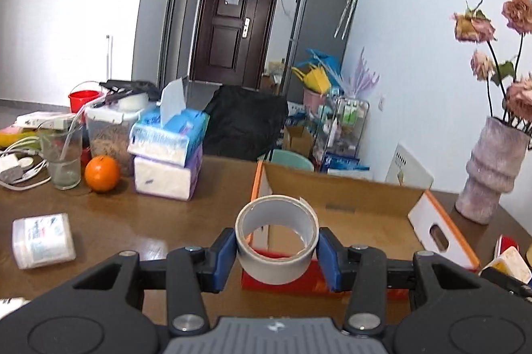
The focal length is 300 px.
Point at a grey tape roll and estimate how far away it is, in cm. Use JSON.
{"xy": [275, 209], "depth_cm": 16.0}
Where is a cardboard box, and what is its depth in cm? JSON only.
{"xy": [298, 140], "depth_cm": 234.6}
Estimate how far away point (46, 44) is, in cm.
217.1
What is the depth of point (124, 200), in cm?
44.4
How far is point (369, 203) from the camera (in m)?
0.546
